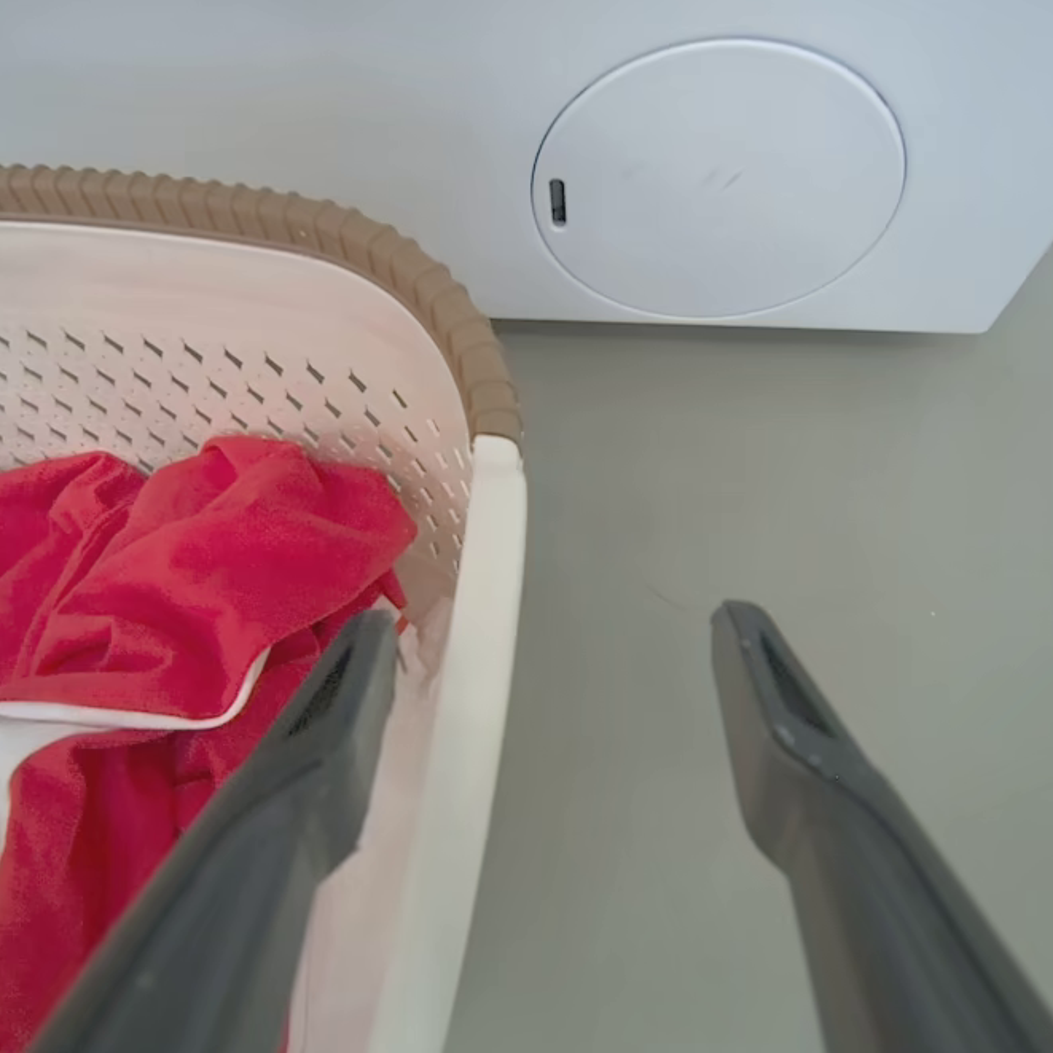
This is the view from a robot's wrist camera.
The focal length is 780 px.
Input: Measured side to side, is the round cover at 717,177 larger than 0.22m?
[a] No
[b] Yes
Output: a
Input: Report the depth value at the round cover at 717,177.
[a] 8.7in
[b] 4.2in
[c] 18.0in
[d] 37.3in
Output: a
